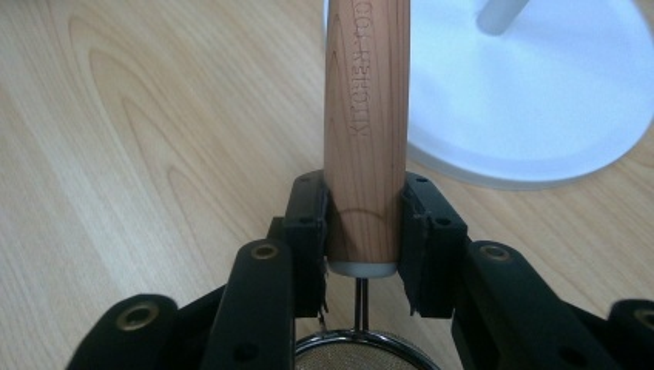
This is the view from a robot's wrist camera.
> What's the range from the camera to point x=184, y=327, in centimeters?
6.2cm
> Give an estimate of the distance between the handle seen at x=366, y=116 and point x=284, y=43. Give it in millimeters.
138mm
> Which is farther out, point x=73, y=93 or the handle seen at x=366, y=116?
point x=73, y=93
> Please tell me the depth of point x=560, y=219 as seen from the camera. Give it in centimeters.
17.8cm
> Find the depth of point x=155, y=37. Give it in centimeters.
19.7cm
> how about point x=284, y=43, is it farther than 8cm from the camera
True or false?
true
